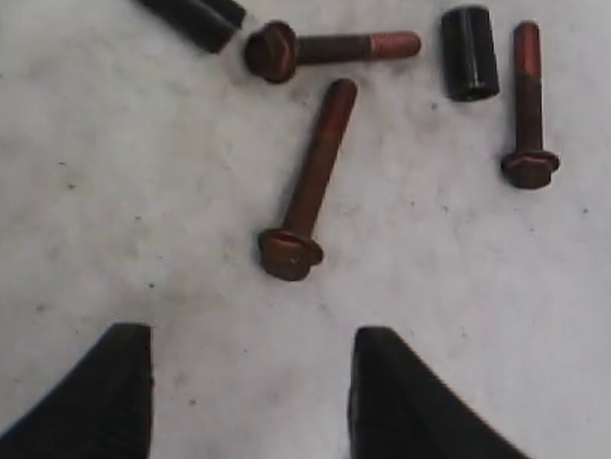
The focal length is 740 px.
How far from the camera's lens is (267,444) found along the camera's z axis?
216 mm

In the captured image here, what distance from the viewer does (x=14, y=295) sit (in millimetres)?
185

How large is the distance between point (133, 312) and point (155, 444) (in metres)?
0.035

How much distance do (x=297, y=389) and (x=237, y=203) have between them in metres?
0.057

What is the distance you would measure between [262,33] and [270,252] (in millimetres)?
68

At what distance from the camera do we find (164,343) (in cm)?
20.5

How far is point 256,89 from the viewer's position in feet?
0.772

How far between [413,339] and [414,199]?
0.157 feet

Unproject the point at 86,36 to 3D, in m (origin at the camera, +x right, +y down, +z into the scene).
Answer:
(-0.063, -0.055, 0.207)

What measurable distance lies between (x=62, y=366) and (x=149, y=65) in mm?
89

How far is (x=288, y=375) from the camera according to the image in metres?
0.224

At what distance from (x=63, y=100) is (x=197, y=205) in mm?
49

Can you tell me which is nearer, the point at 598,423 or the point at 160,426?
the point at 160,426

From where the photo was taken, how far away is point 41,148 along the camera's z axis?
195 millimetres

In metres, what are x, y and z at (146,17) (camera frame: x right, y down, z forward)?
(-0.048, -0.064, 0.218)

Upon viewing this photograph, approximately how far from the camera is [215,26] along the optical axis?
21.4 cm

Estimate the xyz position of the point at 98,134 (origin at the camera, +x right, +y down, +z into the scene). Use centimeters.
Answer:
(-5.8, -2.7, 20.4)

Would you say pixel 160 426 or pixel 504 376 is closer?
pixel 160 426

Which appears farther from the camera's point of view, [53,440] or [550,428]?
[550,428]

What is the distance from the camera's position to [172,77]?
22.0cm

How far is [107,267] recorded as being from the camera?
0.199 m

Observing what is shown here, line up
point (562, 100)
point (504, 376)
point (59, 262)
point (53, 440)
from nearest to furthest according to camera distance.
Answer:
point (53, 440) < point (59, 262) < point (504, 376) < point (562, 100)

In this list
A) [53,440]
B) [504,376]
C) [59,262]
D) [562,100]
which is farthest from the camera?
[562,100]
